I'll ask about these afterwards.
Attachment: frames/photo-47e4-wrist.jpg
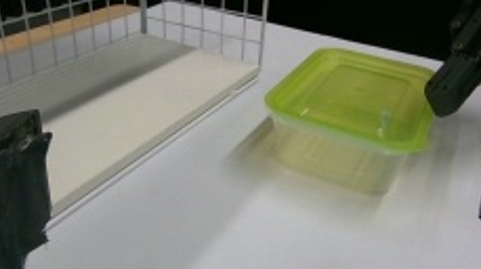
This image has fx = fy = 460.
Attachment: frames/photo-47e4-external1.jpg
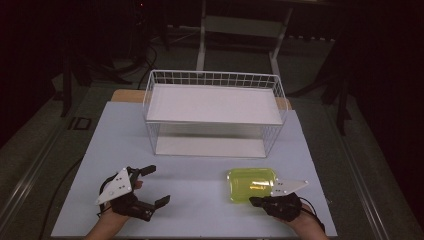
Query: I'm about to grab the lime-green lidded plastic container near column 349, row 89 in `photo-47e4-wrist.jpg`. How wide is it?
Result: 10.9 cm
